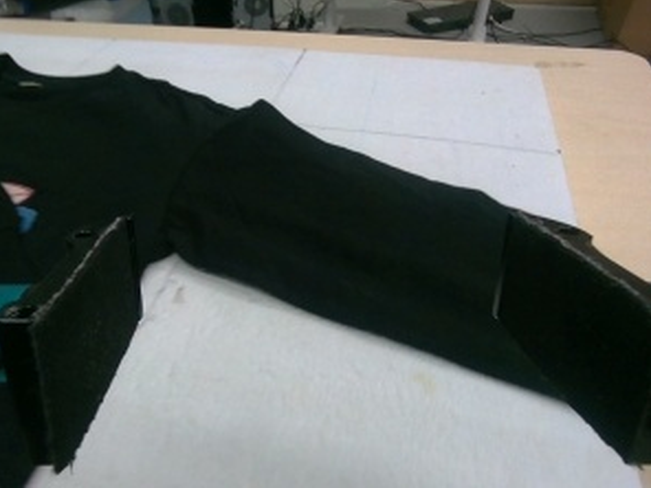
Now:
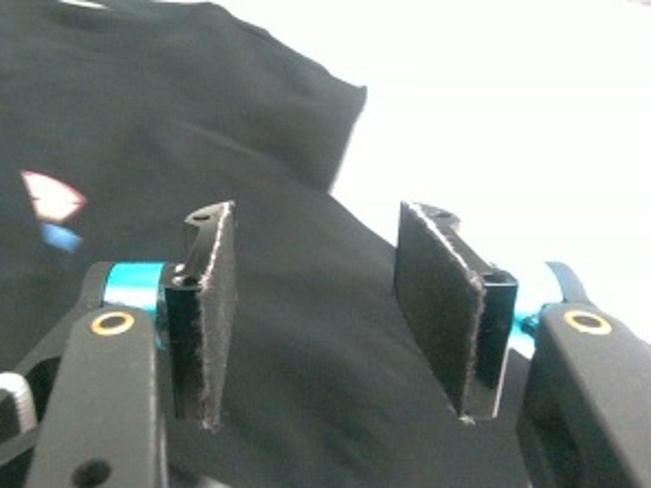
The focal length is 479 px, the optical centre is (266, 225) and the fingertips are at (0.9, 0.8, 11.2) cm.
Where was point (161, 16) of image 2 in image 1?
[84, 83]
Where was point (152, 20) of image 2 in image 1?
[79, 87]
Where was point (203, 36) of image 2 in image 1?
[118, 91]
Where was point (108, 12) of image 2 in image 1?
[48, 86]
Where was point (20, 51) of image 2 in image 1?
out of view
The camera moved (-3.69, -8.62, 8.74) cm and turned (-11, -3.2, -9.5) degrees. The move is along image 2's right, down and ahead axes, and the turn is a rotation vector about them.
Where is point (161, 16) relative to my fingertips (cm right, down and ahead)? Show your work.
Match in image 1: (84, 83)
Lens distortion: small
Without the rotation = (84, 83) rotated by (11, 3.2, 9.5) degrees = (135, -49)
Parallax in y = -49 - 16 = -65 px
Pixels from centre = -49 - 225 = -274 px
Depth = (focal length * move down - pixels from centre * move ahead) / parallax = (479 * (-8.62) - (-274) * 8.74) / (-65) = (-4128.98 - (-2394.76)) / (-65) = -1734.22 / (-65) = 26.7 cm
Right of the camera = (x - centre x) * depth / focal length = (161 - 266) * 26.7 / 479 = -5.9 cm
Down from the camera = (y - centre y) * depth / focal length = (16 - 225) * 26.7 / 479 = -11.6 cm
Offset = (right, down, depth) - fingertips = (-5.9, -11.6, 26.7) - (0.9, 0.8, 11.2) = (-6.8, -12.4, 15.5) cm
Would the fingertips close on that exact spot? no
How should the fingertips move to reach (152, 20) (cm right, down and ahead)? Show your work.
Match in image 1: (79, 87)
Lens distortion: small
Without the rotation = (79, 87) rotated by (11, 3.2, 9.5) degrees = (130, -45)
Parallax in y = -45 - 20 = -65 px
Pixels from centre = -45 - 225 = -270 px
Depth = (focal length * move down - pixels from centre * move ahead) / parallax = (479 * (-8.62) - (-270) * 8.74) / (-65) = (-4128.98 - (-2359.8)) / (-65) = -1769.18 / (-65) = 27.2 cm
Right of the camera = (x - centre x) * depth / focal length = (152 - 266) * 27.2 / 479 = -6.5 cm
Down from the camera = (y - centre y) * depth / focal length = (20 - 225) * 27.2 / 479 = -11.6 cm
Offset = (right, down, depth) - fingertips = (-6.5, -11.6, 27.2) - (0.9, 0.8, 11.2) = (-7.4, -12.4, 16.0) cm
Would the fingertips close on that exact spot? no
